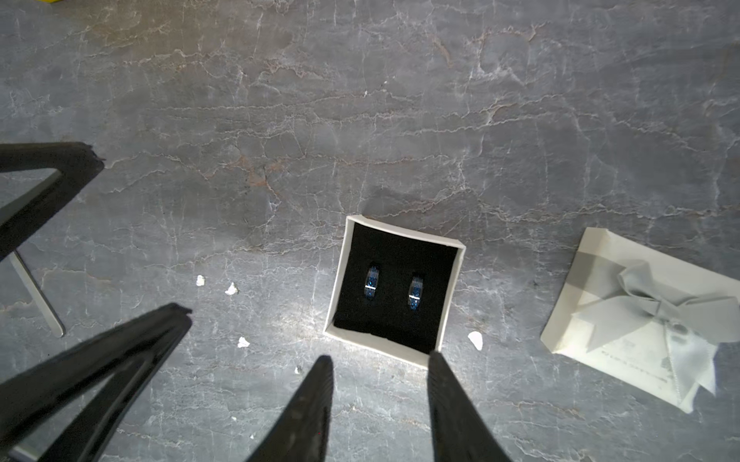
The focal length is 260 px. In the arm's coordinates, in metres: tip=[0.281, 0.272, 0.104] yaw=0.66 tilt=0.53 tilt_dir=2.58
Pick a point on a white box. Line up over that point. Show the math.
White box: pixel (360, 339)
Going straight down, the gripper lands at: (401, 305)
Error right in the picture ≈ -0.028 m
Error up in the picture ≈ -0.023 m
Picture right, in the arm's axes = (cos(yaw), sin(yaw)) = (cos(0.66), sin(0.66)) = (0.790, 0.613)
Picture up, in the arm's axes = (-sin(yaw), cos(yaw)) = (-0.613, 0.790)
Move = error right × picture right + error up × picture up = -0.028 × (0.790, 0.613) + (-0.023) × (-0.613, 0.790) = (-0.008, -0.035) m
Target = tip + move = (0.281, 0.272) + (-0.008, -0.035) = (0.273, 0.237) m
Length of the move = √((-0.008)² + (-0.035)²) = 0.036 m
Lined up before moving (within 0.02 m)? 0.036 ≥ 0.02, so no
